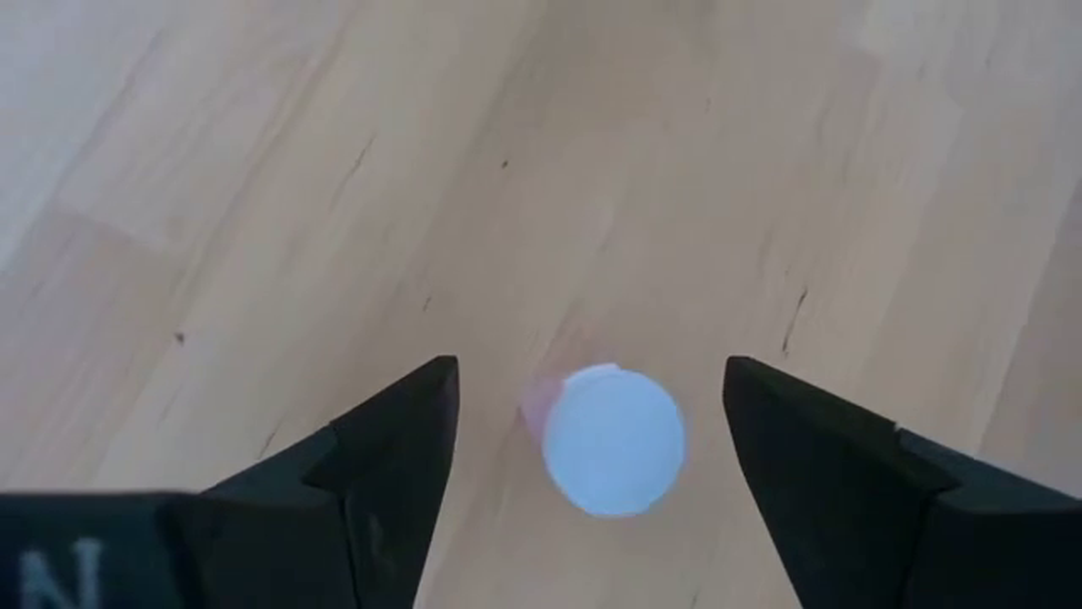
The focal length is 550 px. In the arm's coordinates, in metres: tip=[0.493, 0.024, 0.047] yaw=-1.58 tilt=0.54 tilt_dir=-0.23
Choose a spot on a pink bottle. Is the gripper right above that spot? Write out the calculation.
Pink bottle: pixel (612, 435)
Going straight down, the gripper lands at: (595, 391)
Error right in the image: about 0.001 m
Error up in the image: about -0.008 m
Image right, in the arm's axes = (cos(yaw), sin(yaw)) = (cos(-1.58), sin(-1.58)) = (-0.009, -1.000)
Image up, in the arm's axes = (-sin(yaw), cos(yaw)) = (1.000, -0.009)
Move = error right * image right + error up * image up = 0.001 * (-0.009, -1.000) + (-0.008) * (1.000, -0.009) = (-0.008, -0.001) m
Target = tip + move = (0.493, 0.024) + (-0.008, -0.001) = (0.485, 0.023) m
Distance to move = sqrt((-0.008)^2 + (-0.001)^2) = 0.008 m
Lined up (within 0.02 m)? 0.008 < 0.02, so yes
